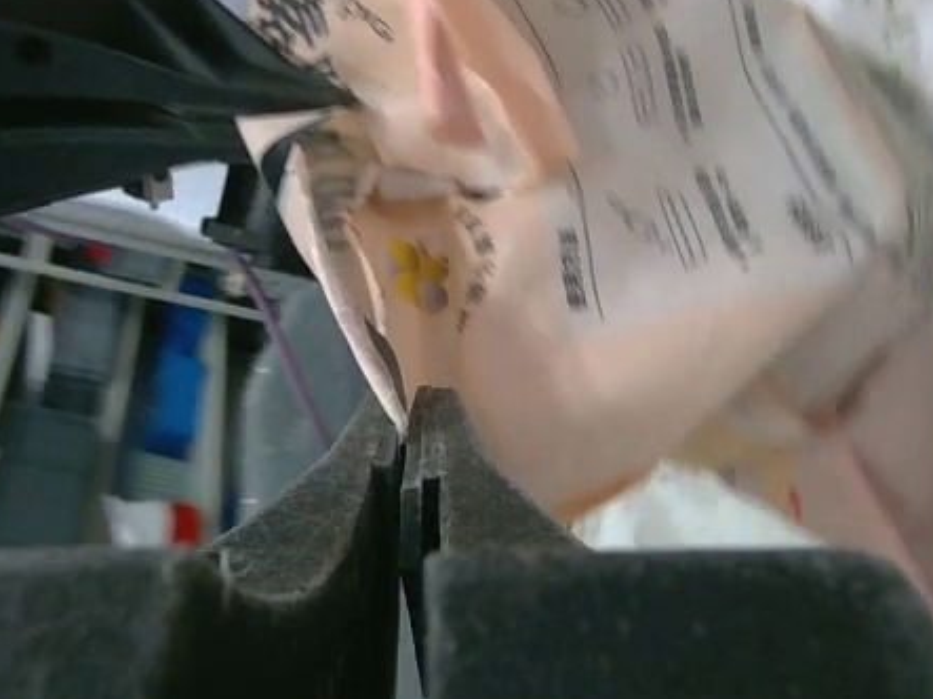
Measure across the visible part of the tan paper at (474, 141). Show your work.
Real span ≈ 19.0 cm
Edges: (252, 13), (864, 367)
Apparent span = √((864 - 252)² + (367 - 13)²) = 707 px
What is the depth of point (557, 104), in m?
0.171
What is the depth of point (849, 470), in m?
0.204
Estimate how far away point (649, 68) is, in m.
0.183
